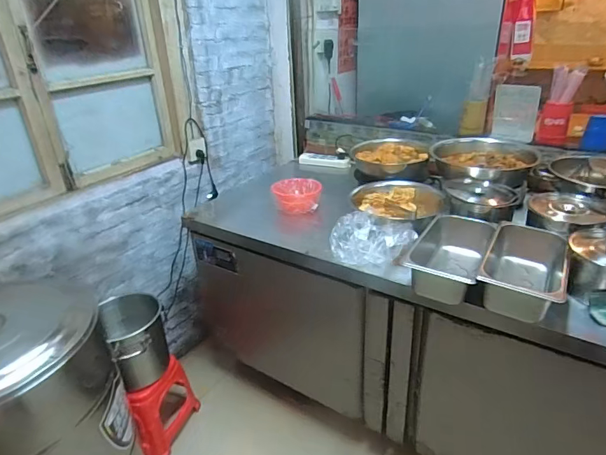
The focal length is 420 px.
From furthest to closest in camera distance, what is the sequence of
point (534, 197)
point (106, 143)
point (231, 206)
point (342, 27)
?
point (342, 27) > point (231, 206) > point (106, 143) > point (534, 197)

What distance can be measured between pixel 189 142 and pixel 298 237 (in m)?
0.669

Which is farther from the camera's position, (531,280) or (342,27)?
(342,27)

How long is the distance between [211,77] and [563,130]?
1.391 metres

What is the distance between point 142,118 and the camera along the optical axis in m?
1.644

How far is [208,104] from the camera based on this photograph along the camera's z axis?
1795 millimetres

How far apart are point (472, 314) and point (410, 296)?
154 mm

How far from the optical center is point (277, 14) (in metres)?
2.044

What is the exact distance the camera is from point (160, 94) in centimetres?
167.1

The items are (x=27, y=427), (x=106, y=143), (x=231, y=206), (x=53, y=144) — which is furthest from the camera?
(x=231, y=206)

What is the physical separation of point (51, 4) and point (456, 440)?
70.85 inches

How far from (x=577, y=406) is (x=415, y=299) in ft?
1.553

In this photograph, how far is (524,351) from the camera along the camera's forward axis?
3.447ft

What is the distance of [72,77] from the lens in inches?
55.05

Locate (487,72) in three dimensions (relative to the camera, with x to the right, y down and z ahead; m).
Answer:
(0.716, -0.600, 1.623)

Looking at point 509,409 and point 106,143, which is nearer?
point 509,409

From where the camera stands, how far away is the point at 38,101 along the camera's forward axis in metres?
1.302

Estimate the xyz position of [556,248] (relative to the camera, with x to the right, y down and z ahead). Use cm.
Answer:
(65.1, 5.5, 107.1)

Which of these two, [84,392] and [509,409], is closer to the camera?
[84,392]

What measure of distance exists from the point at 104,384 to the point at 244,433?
75.1 centimetres

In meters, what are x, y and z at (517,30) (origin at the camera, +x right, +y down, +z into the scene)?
(1.073, -0.984, 2.092)

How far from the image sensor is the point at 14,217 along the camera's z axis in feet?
4.165

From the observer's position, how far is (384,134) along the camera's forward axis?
1.874 metres
